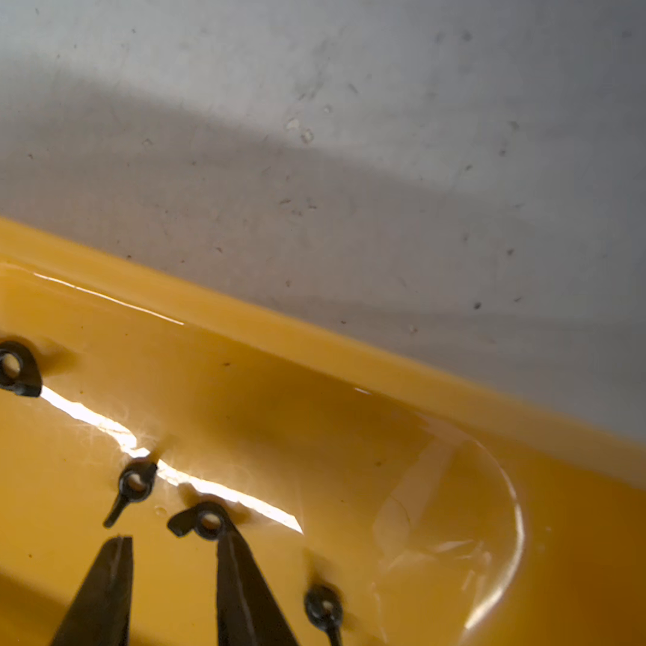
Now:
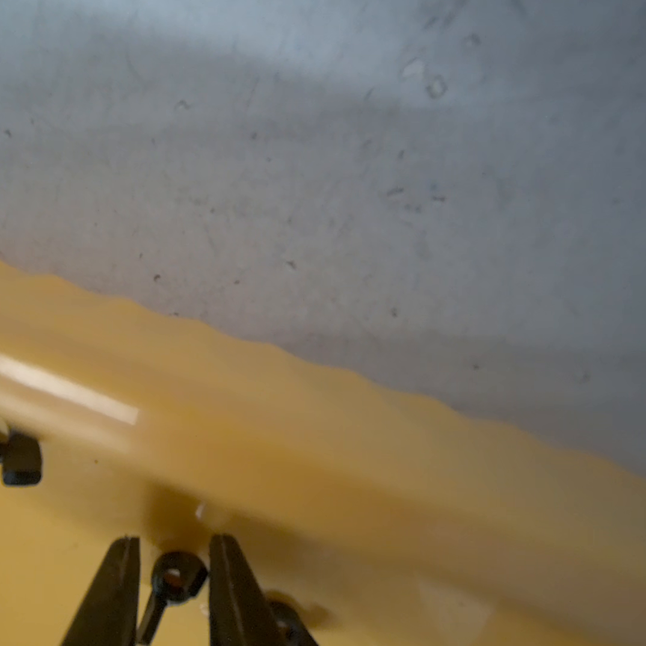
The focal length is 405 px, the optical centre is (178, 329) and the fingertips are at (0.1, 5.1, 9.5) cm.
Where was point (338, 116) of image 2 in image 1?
[247, 152]
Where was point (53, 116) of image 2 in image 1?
[62, 146]
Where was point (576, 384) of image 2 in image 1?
[409, 335]
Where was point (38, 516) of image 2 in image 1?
[37, 435]
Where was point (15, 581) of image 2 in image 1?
[16, 493]
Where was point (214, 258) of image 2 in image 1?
[167, 244]
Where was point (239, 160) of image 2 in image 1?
[184, 179]
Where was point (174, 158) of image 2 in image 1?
[142, 176]
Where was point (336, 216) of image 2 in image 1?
[248, 217]
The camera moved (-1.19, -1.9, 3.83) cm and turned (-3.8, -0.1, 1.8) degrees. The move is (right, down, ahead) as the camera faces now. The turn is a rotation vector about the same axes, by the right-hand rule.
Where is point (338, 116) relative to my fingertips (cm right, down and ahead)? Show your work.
Same point in image 1: (247, 152)
Lens distortion: small
Without the rotation = (247, 152) rotated by (3.8, 0.1, -1.8) degrees = (244, 117)
Parallax in x = 244 - 338 = -94 px
Pixels from centre = 244 - 178 = 66 px
Depth = (focal length * move right - pixels from centre * move ahead) / parallax = (405 * (-1.19) - 66 * 3.83) / (-94) = (-481.95 - 252.78) / (-94) = -734.73 / (-94) = 7.8 cm
Right of the camera: about 3.1 cm
Down from the camera: about -3.8 cm
Offset = (right, down, depth) - fingertips = (3.1, -3.8, 7.8) - (0.1, 5.1, 9.5) = (3.0, -8.9, -1.7) cm
Between the fingers? no
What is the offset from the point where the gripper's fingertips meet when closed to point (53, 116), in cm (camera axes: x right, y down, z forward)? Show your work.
Same point in image 1: (62, 146)
Lens distortion: small
Without the rotation = (62, 146) rotated by (3.8, 0.1, -1.8) degrees = (53, 117)
Parallax in y = 117 - 116 = 1 px, too small to triangulate
Estimated depth: about 8.6 cm
Right of the camera: about -2.7 cm
Down from the camera: about -4.2 cm
Offset = (right, down, depth) - fingertips = (-2.7, -4.2, 8.6) - (0.1, 5.1, 9.5) = (-2.8, -9.3, -0.9) cm
Between the fingers? no
